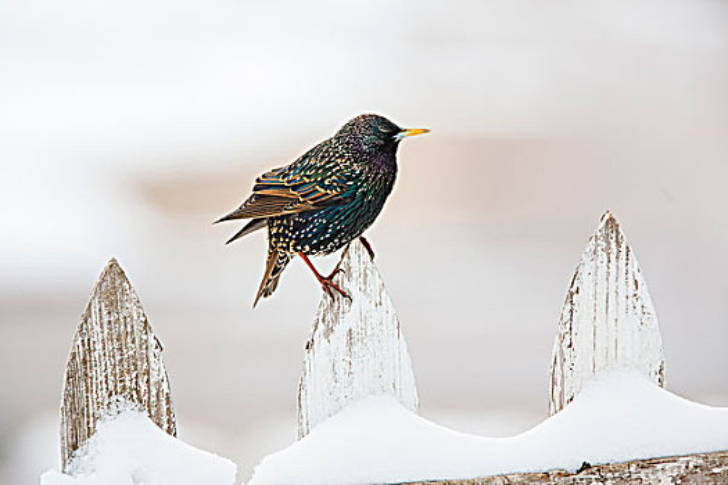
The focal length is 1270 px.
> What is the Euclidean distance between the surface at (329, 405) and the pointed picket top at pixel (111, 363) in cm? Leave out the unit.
17.4
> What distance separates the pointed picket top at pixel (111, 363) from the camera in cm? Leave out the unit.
98.3
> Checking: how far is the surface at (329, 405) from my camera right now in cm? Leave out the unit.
101.1
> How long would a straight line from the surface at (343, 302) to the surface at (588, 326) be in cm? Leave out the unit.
20.5
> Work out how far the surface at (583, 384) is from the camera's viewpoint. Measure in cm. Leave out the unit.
104.5
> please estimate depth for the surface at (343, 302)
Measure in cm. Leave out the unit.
100.5
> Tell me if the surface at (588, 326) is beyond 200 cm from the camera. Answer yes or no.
no
